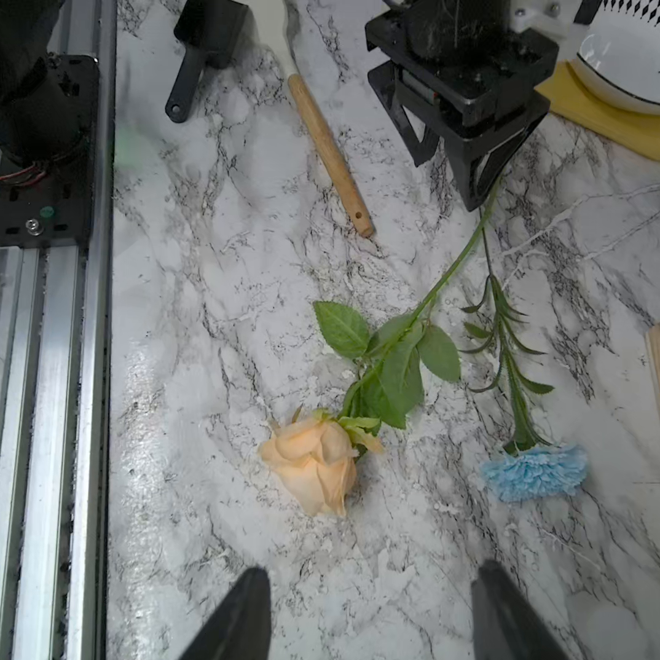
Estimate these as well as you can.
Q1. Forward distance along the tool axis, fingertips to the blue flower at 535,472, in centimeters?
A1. Something like 15.9 cm.

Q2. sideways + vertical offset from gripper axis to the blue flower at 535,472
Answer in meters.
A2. It's 0.111 m right and 0.103 m down.

